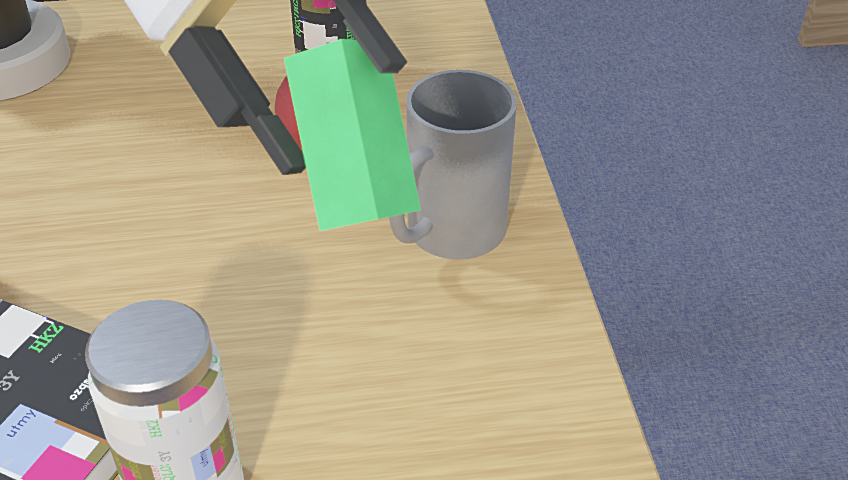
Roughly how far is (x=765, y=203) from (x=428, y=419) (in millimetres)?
1650

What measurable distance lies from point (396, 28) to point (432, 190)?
11.94 inches

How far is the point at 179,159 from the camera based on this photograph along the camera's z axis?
2.563 ft

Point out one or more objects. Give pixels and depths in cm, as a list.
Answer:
- mug (459,163): 64.5 cm

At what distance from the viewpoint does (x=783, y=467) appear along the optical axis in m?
1.62

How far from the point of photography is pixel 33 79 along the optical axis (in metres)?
0.84

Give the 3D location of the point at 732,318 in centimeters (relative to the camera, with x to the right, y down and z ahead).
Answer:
(56.0, 14.3, 185.1)

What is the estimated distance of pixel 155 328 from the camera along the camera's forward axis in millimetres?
482

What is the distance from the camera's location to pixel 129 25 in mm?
924

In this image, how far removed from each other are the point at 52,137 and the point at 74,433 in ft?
1.05

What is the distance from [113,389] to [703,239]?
169.5 centimetres

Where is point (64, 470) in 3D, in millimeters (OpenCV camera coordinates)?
(-192, 123, 545)

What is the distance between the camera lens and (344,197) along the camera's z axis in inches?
15.37

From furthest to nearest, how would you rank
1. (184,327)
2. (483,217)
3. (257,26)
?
1. (257,26)
2. (483,217)
3. (184,327)

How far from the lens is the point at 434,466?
1.894 ft

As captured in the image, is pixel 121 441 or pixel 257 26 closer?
pixel 121 441

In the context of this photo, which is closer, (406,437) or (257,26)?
(406,437)

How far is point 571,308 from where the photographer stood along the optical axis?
668 millimetres
